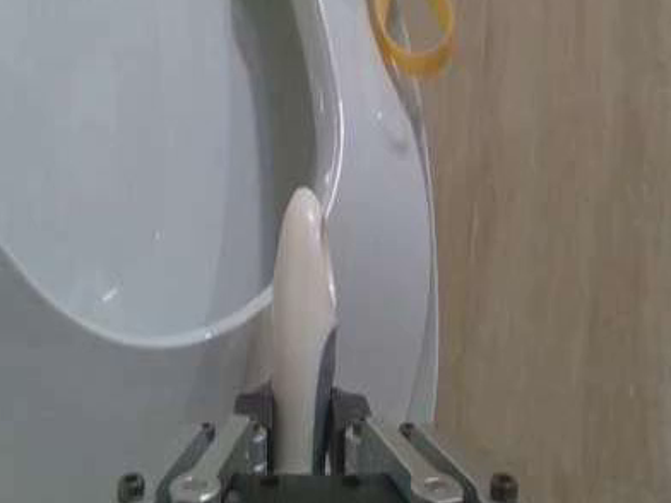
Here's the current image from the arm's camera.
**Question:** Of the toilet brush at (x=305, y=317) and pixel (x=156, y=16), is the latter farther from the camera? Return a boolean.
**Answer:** True

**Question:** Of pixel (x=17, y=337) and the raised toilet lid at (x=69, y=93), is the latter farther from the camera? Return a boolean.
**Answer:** True

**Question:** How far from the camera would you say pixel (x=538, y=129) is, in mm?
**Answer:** 642 mm

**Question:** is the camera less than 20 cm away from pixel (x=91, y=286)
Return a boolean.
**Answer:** False

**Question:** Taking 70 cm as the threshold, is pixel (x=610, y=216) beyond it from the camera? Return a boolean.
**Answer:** False

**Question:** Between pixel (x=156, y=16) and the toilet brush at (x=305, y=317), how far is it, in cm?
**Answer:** 16.9 cm

